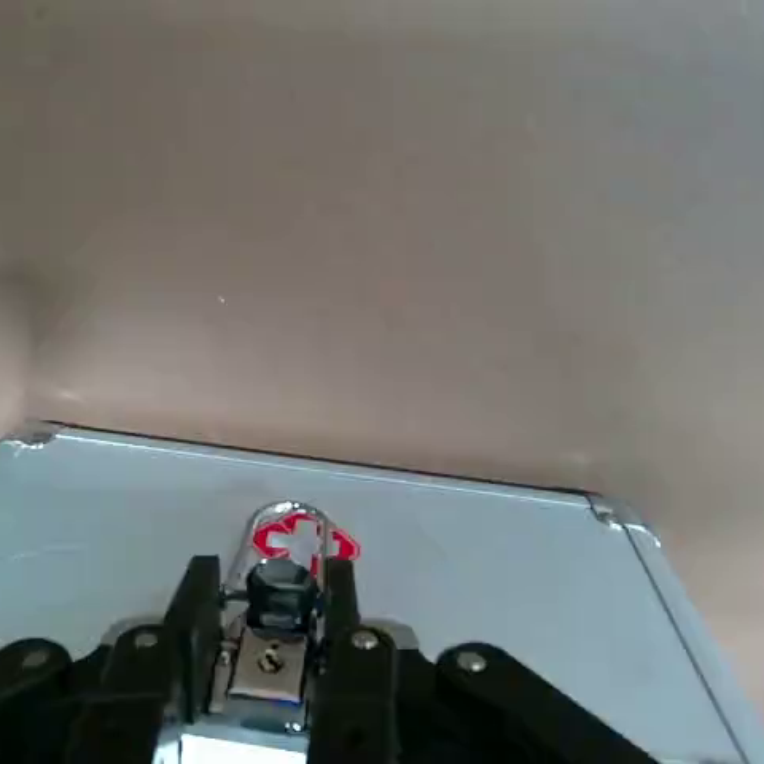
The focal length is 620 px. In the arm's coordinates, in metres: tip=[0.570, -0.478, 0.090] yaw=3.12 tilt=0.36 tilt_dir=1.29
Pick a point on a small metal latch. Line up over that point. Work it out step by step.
Small metal latch: at (269, 666)
Spot straight below the gripper: (274, 591)
Offset right in the image ≈ 0.003 m
Offset up in the image ≈ 0.001 m
Image right, in the arm's axes = (cos(yaw), sin(yaw)) = (cos(3.12), sin(3.12)) = (-1.000, 0.022)
Image up, in the arm's axes = (-sin(yaw), cos(yaw)) = (-0.022, -1.000)
Move = offset right * image right + offset up * image up = 0.003 * (-1.000, 0.022) + 0.001 * (-0.022, -1.000) = (-0.003, -0.001) m
New position = tip + move = (0.570, -0.478) + (-0.003, -0.001) = (0.567, -0.479) m
Length of the move = sqrt((-0.003)^2 + (-0.001)^2) = 0.003 m
Lined up already (within 0.02 m)? 0.003 < 0.02, so yes
